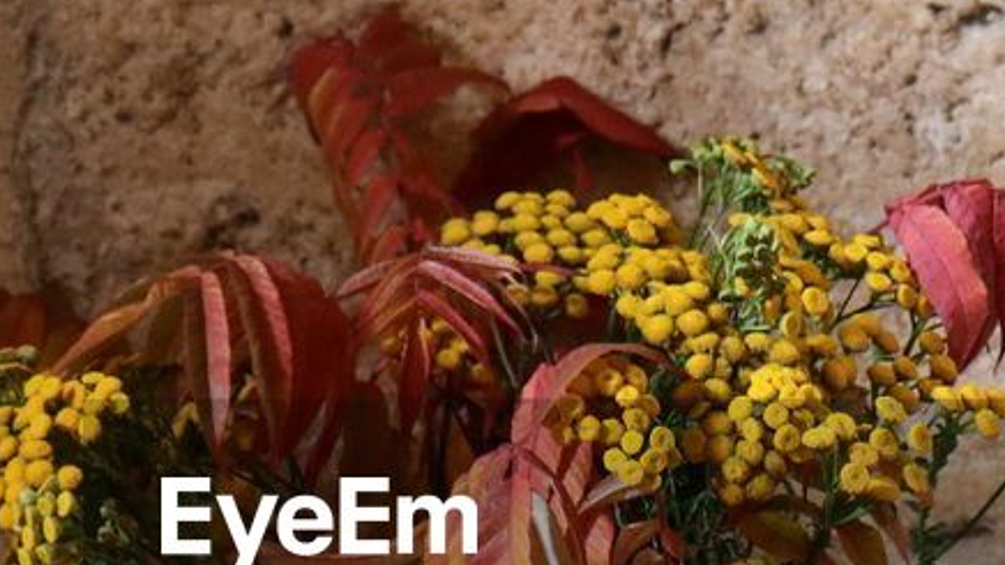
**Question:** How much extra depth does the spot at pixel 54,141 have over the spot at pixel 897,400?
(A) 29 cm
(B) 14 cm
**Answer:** (A) 29 cm

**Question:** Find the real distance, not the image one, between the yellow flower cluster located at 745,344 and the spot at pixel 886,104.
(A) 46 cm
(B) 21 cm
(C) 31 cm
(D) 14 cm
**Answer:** (C) 31 cm

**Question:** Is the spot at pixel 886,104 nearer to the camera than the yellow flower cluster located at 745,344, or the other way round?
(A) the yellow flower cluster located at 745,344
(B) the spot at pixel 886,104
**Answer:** (A) the yellow flower cluster located at 745,344

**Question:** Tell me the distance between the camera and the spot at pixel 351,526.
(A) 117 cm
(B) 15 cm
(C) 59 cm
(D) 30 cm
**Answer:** (A) 117 cm

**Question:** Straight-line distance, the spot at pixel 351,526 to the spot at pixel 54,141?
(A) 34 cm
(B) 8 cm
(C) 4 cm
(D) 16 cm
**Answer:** (A) 34 cm

